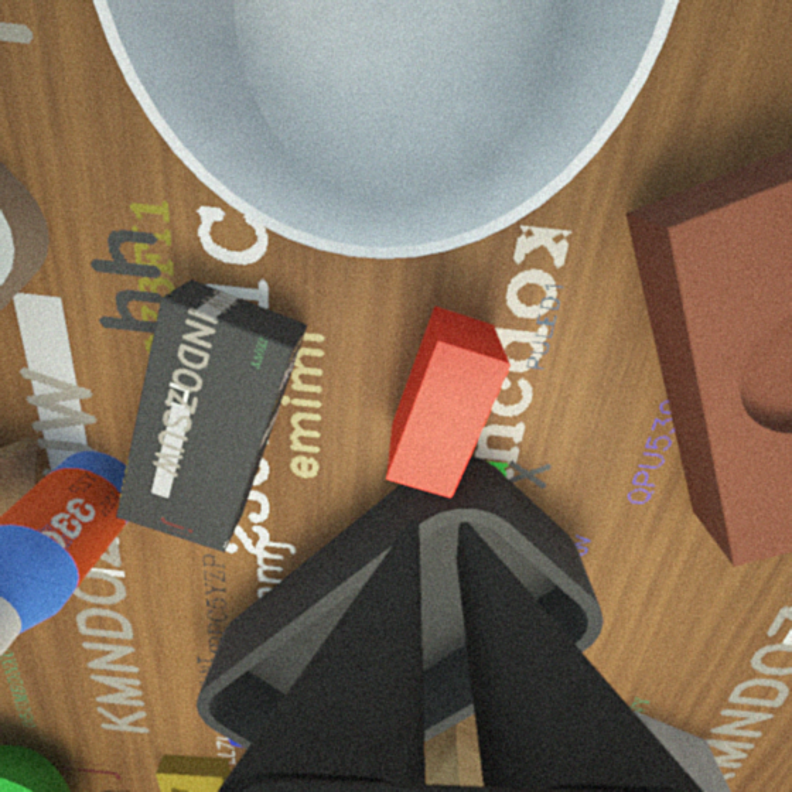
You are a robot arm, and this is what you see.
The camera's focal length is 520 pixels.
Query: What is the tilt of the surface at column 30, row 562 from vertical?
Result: 24 degrees
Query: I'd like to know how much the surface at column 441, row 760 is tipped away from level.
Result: 90 degrees
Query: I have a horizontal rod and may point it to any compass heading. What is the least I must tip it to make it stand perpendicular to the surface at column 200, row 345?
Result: 90 degrees
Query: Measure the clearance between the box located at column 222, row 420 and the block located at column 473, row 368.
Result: 4.9 cm
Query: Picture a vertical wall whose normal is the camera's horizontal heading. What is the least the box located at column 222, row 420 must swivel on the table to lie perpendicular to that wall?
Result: 17 degrees
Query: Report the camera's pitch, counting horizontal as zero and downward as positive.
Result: 64 degrees
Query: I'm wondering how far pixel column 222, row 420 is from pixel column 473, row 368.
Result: 10.5 cm
